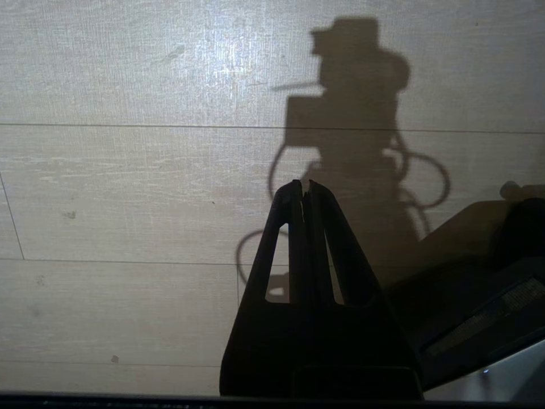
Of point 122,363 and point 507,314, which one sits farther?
point 122,363

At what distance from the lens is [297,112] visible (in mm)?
449

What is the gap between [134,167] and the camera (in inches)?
18.81

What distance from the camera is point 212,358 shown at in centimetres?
60.1

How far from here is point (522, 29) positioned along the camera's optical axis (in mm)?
411

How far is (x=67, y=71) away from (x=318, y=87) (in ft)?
0.976

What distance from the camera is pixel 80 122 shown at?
45.6 cm

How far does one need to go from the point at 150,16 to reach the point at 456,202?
443 mm

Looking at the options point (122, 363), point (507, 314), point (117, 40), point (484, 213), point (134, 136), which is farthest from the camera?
point (122, 363)

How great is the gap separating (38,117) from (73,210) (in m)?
0.126

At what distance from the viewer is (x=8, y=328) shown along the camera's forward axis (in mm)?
586

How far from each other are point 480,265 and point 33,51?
64.4 cm

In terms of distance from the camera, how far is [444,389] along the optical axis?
30.2 centimetres

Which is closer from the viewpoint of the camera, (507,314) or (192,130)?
(507,314)

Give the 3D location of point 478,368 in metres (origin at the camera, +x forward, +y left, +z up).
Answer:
(0.290, -0.164, -0.131)

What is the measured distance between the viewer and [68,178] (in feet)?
1.589

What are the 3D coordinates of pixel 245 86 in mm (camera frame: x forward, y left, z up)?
(438, 32, 140)

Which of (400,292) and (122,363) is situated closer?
(400,292)

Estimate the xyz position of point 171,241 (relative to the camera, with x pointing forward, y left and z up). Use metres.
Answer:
(0.518, 0.142, -0.051)

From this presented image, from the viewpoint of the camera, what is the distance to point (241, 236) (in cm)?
51.4

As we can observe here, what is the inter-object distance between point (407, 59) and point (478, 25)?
8.2 cm

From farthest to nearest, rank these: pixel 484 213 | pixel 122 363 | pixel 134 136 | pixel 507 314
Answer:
pixel 122 363 > pixel 484 213 > pixel 134 136 > pixel 507 314

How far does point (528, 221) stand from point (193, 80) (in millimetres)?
437
